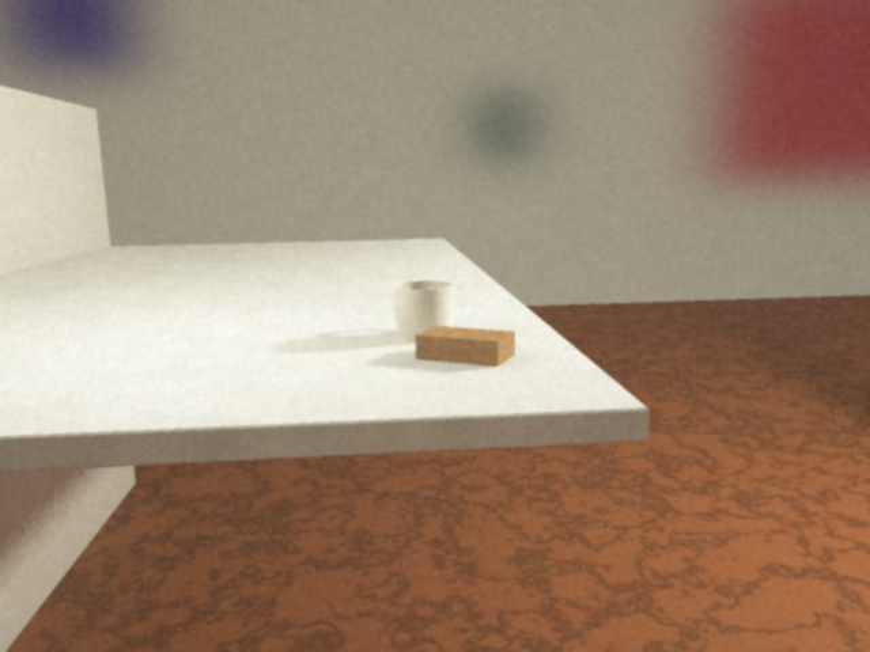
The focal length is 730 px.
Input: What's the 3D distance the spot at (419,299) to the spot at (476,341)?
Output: 124 millimeters
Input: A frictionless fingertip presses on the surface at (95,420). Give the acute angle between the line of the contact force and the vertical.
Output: 0°
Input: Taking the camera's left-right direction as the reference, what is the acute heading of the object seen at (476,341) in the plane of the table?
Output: 25°
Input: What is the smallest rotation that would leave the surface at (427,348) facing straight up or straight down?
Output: 90°
